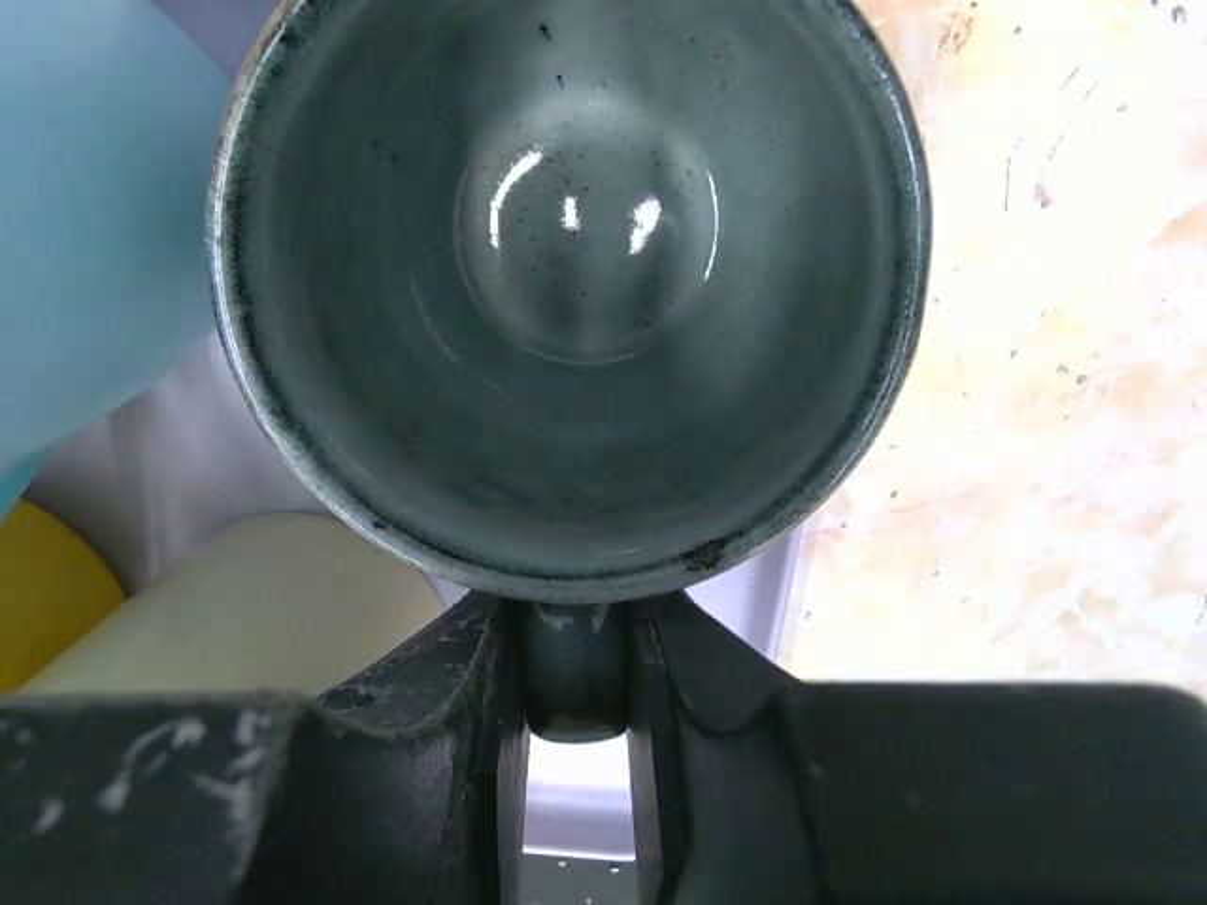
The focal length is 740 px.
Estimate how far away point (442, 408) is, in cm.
11.1
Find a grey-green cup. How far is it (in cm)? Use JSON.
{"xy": [568, 268], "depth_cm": 12.1}
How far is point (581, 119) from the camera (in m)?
0.114
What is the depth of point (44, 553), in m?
0.174
